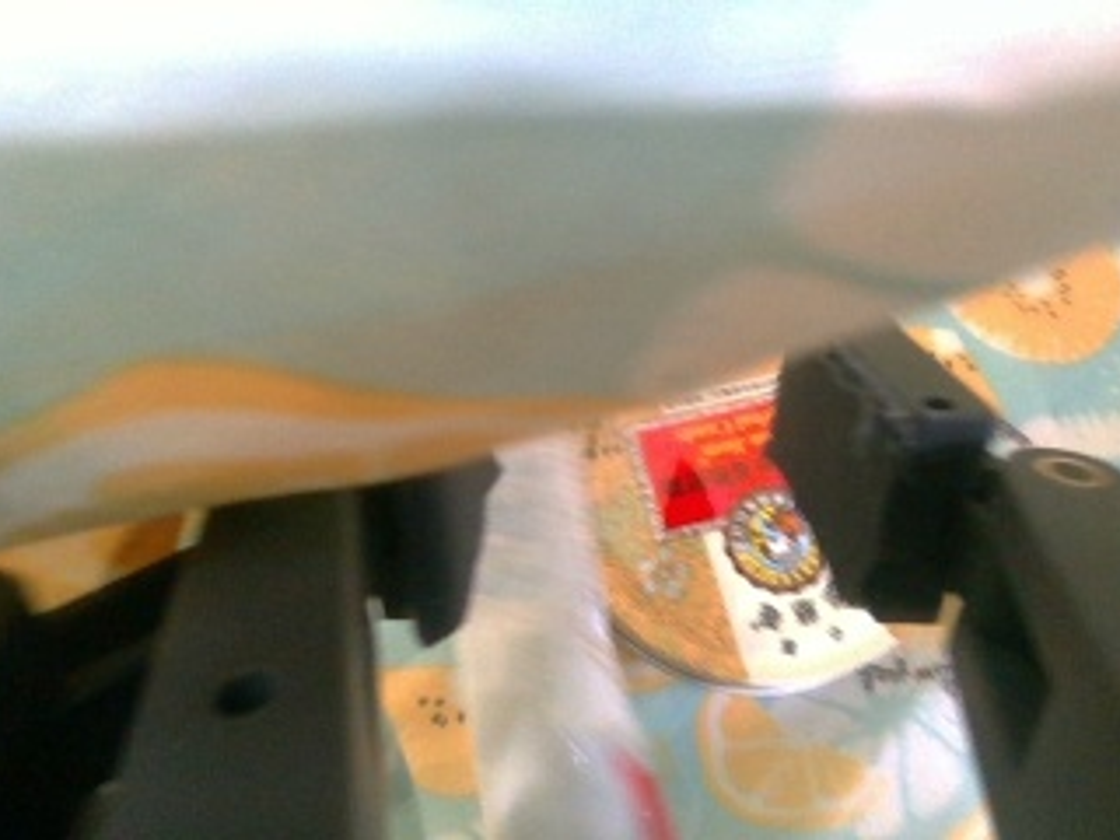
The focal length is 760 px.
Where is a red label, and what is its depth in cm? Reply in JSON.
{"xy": [705, 463], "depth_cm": 13.3}
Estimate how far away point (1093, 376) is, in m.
0.17
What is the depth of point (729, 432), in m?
0.14
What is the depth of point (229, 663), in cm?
5.5
